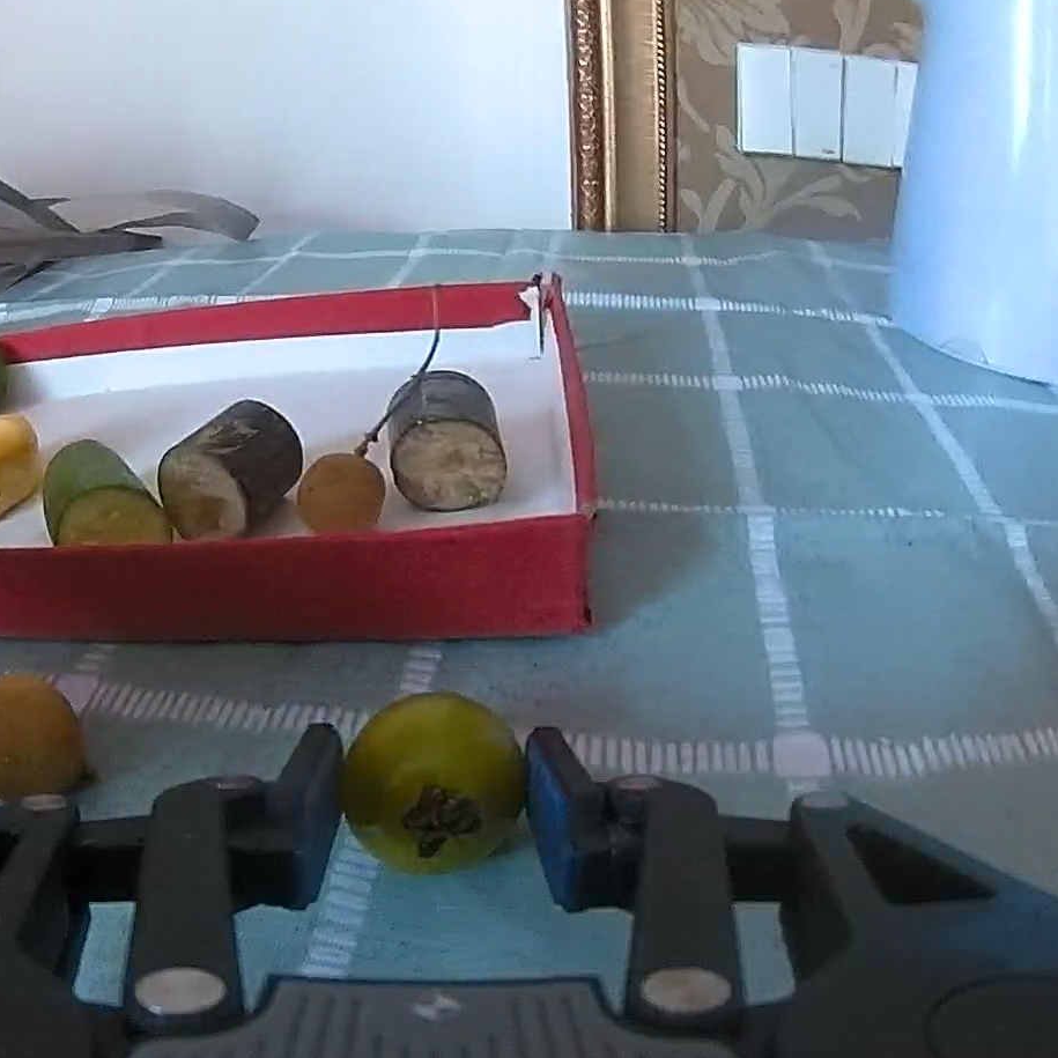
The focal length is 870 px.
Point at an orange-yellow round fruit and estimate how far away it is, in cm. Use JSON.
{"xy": [19, 733], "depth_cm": 16.9}
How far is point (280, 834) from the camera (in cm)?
9.2
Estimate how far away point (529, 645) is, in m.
0.218
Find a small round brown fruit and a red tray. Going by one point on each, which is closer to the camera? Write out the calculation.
Small round brown fruit: at (340, 494), depth ~ 24.6 cm
Red tray: at (501, 571), depth ~ 20.3 cm
Compare the depths: 20.3 < 24.6
Answer: red tray
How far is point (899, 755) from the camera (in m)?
0.171
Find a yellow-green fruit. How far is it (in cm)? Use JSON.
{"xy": [436, 770], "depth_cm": 12.6}
